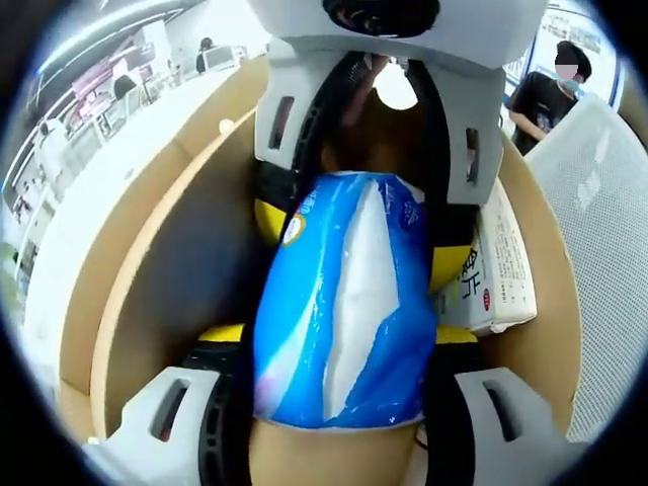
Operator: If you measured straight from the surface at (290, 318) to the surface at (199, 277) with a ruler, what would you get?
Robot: 4.4 cm
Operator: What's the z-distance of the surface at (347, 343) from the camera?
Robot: 7.0 cm
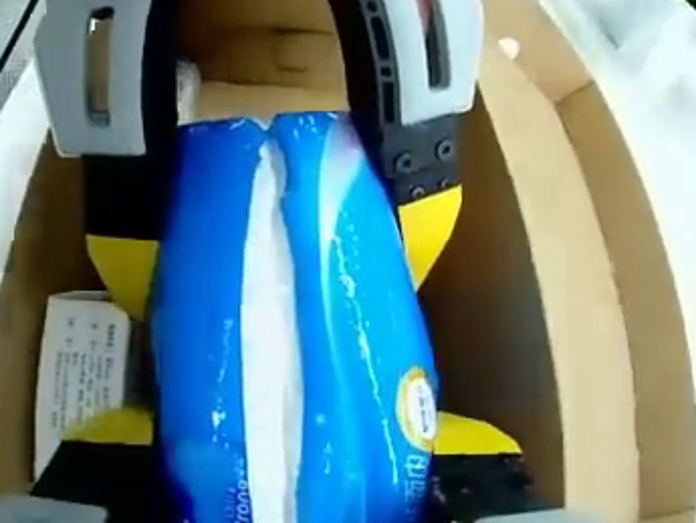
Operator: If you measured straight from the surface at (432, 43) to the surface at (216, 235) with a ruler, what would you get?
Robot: 6.9 cm
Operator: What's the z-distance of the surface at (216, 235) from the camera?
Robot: 9.0 cm
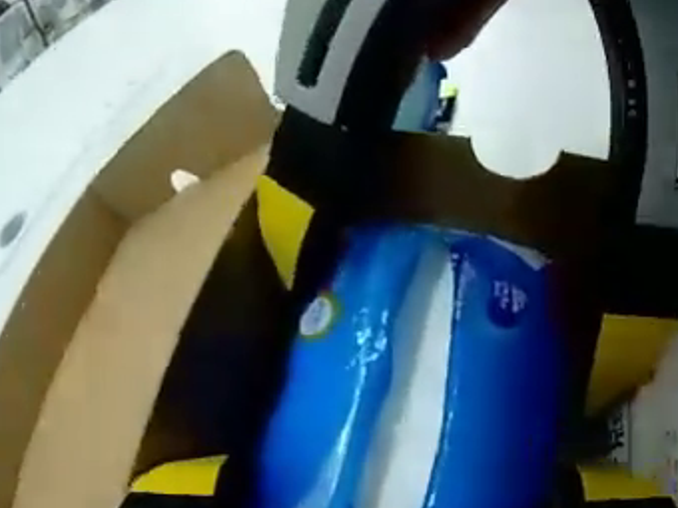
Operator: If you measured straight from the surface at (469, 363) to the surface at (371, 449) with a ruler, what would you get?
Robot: 3.7 cm
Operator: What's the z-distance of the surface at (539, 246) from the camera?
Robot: 14.3 cm
